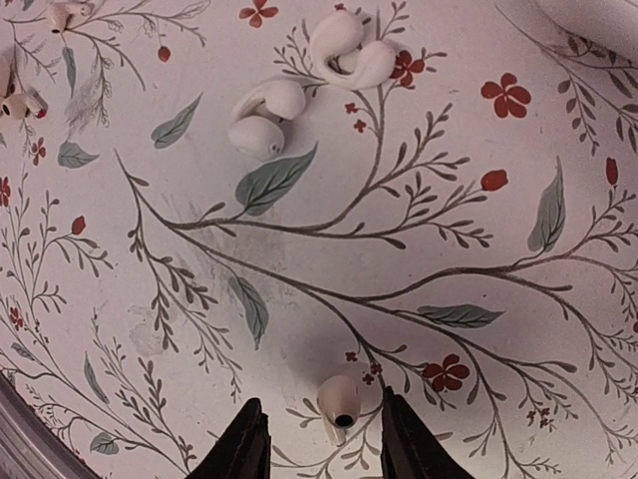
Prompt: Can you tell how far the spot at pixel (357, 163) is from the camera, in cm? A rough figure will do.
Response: 10

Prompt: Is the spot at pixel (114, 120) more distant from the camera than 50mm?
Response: yes

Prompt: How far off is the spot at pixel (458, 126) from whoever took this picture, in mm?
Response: 98

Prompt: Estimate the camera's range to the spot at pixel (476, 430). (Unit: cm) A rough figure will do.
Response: 10

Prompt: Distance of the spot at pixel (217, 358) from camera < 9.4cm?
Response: no

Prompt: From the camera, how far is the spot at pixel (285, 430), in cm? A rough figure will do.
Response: 12

